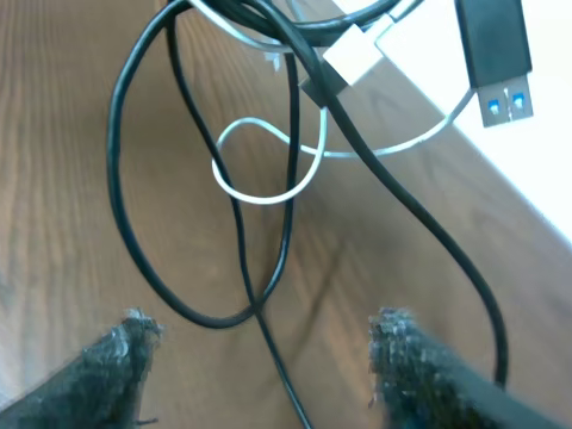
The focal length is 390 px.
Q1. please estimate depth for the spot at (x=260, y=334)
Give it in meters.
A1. 0.251 m from the camera.

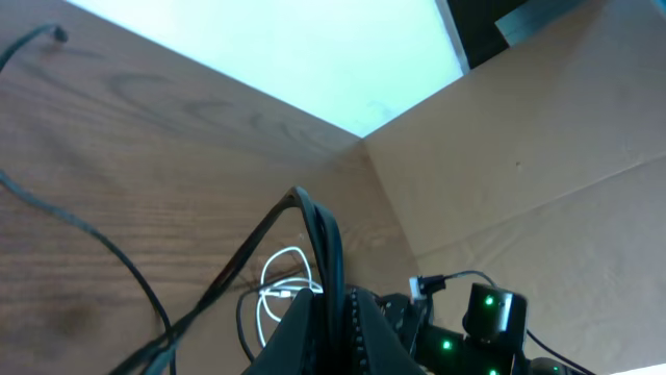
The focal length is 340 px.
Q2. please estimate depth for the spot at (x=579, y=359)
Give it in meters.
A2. 0.805 m from the camera.

